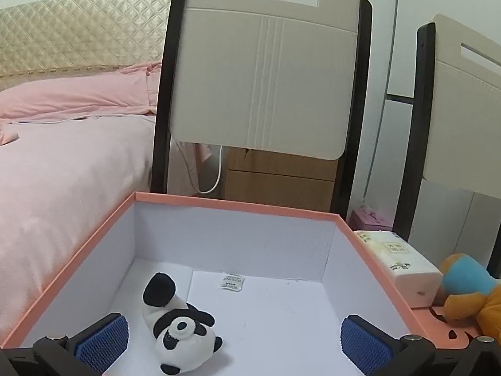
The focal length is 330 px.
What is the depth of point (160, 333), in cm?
31.1
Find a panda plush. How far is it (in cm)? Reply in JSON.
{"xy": [186, 339], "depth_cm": 29.1}
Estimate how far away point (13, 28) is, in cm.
98.6
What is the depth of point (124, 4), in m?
1.022
